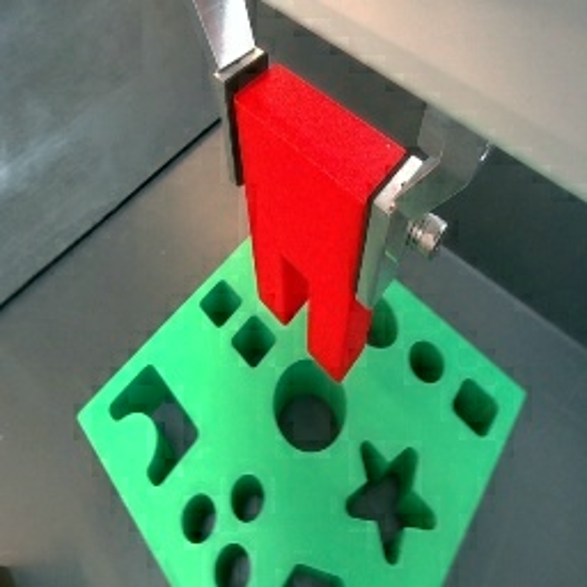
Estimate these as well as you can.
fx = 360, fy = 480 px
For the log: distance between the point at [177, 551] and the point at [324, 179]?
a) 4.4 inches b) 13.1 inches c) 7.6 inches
c)
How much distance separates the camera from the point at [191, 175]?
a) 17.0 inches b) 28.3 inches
a)
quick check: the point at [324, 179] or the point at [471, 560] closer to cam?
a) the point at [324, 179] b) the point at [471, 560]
a)
